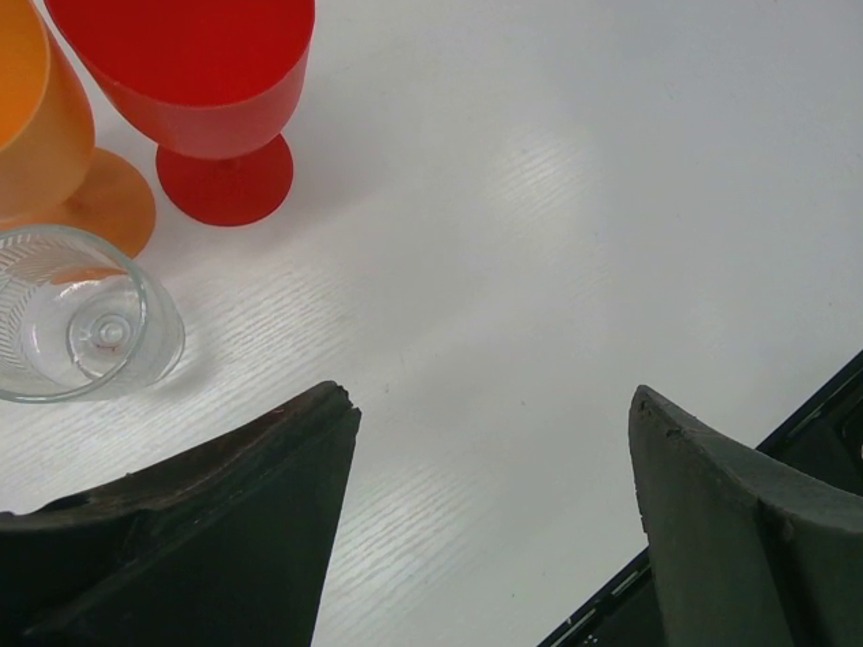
- If the orange goblet near x=15, y=169 switched sides relative to the gripper, would it end up on the camera's left?
= no
- After rotating this photo by 360 degrees, is the red cup near x=191, y=56 to the right or left of the orange goblet near x=15, y=169?
= right
